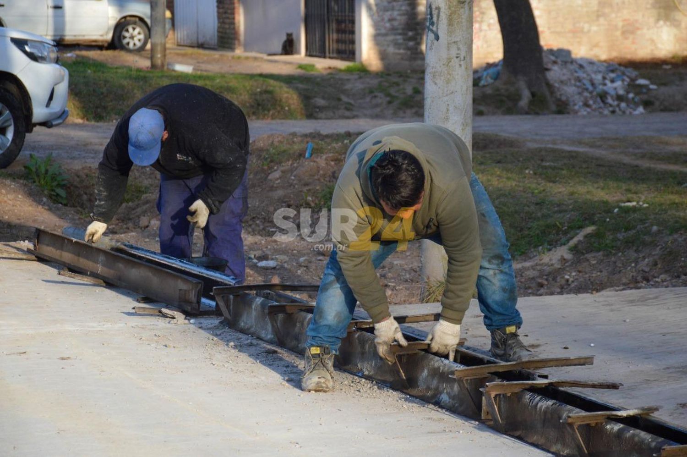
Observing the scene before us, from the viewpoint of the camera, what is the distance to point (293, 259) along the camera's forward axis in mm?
17453

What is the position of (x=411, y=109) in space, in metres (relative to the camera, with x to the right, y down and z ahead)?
(1.37, -2.40, 36.03)

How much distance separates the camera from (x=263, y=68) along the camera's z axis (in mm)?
42500

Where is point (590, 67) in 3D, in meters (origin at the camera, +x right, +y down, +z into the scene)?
(5.96, -3.88, 43.06)

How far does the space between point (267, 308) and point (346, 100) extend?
26.6 m

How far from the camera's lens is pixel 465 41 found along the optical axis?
1260 cm

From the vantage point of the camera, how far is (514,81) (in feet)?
127

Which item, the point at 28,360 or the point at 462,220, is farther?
the point at 28,360

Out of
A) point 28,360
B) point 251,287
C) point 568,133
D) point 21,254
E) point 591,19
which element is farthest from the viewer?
point 591,19

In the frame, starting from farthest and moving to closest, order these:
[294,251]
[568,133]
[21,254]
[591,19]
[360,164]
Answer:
[591,19] > [568,133] > [294,251] > [21,254] > [360,164]

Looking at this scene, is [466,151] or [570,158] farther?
[570,158]

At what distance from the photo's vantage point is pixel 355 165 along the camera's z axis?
25.8 ft

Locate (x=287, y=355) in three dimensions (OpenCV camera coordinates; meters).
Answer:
(-0.32, 0.72, 10.20)

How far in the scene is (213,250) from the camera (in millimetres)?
13039

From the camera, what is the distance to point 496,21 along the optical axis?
4525 centimetres

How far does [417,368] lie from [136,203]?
13.3m

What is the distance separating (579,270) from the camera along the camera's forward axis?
15.5 meters

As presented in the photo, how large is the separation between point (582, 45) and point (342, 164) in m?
26.6

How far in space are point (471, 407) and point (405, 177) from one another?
5.03ft

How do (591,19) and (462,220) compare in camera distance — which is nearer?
(462,220)

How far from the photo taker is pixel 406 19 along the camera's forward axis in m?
43.4

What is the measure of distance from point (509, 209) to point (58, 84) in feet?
19.5

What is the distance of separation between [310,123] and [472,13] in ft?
64.5
